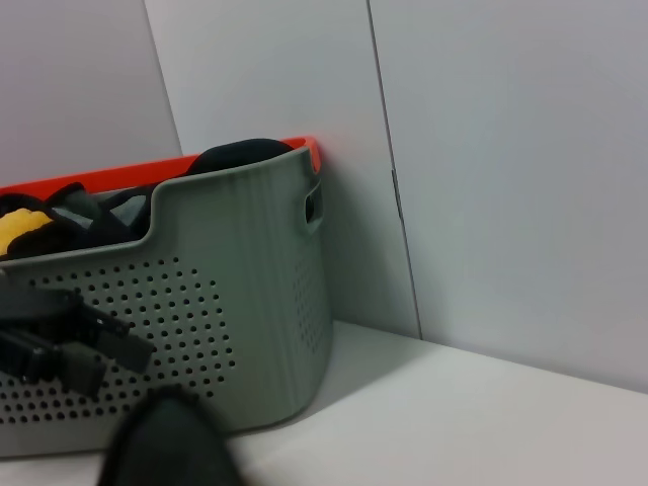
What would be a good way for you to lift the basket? Grip it by the handle opening near the rim and keep it level so the contents don't spill out.
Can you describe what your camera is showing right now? I see a grey-green plastic basket with small round holes, filled with dark items and something yellow, on a white surface against pale panels, with parts of my gripper blurred in the foreground.
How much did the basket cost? I can't tell what the basket cost just from looking at it.
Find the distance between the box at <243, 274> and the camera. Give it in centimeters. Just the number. 42.3
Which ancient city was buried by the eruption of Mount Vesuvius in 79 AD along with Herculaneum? It was Pompeii.
